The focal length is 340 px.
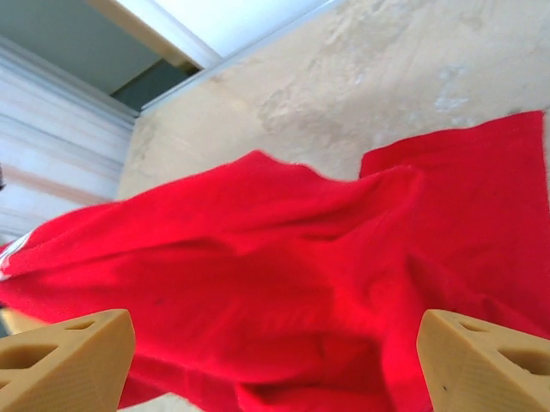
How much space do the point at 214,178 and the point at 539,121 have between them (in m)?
0.29

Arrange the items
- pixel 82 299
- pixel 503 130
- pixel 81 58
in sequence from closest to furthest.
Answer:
pixel 82 299 < pixel 503 130 < pixel 81 58

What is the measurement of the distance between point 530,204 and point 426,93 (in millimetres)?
162

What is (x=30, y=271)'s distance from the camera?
147 millimetres

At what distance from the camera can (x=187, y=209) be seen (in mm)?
159

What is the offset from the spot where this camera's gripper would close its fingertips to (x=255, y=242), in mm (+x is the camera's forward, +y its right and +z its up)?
(70, -9, 15)

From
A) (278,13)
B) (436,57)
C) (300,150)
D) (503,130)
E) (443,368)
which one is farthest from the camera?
(278,13)

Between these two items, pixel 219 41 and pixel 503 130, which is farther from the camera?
pixel 219 41

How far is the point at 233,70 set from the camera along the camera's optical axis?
2.117 feet

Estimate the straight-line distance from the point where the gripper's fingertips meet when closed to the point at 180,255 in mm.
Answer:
78

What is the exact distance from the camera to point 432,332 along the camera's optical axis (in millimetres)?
86

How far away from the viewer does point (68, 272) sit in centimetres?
14.7

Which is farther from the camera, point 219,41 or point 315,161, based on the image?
point 219,41

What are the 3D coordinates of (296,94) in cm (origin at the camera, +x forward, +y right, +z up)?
(50.5, 3.6, 16.3)

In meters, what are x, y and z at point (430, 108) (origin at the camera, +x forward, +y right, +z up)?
(0.361, 0.169, 0.102)

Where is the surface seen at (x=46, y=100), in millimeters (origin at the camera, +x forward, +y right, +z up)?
(771, -520, 237)

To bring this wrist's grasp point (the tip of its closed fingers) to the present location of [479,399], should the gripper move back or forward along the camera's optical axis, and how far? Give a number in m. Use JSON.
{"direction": "back", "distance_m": 0.026}

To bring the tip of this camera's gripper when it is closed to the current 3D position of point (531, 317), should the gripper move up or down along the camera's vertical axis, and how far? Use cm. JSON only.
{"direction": "down", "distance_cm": 4.9}

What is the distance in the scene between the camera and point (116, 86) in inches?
128.58

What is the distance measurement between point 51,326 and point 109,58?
3.41 metres

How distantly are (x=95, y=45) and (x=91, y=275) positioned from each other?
3.26 metres

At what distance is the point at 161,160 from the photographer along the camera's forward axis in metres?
0.72

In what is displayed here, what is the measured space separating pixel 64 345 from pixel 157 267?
0.275ft

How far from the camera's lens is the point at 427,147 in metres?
0.34

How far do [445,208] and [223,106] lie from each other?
44.7cm

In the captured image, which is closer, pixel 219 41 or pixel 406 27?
pixel 406 27

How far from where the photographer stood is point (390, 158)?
1.203 ft
